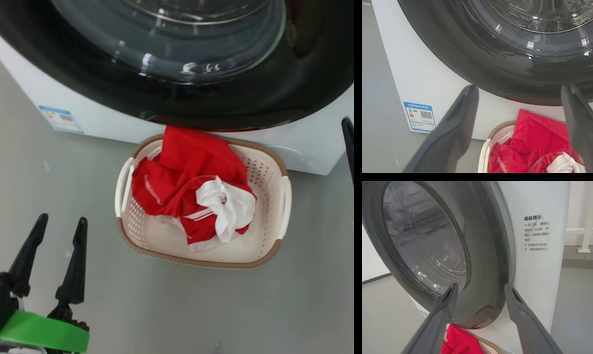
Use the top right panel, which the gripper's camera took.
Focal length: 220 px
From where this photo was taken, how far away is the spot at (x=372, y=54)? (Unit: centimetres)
95.4
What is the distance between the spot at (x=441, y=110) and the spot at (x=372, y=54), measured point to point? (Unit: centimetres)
54.4
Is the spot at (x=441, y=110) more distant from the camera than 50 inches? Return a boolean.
false
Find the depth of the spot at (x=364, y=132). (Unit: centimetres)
69.5
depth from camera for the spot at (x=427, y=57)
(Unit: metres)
0.464
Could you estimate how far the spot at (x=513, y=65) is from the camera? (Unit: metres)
0.392
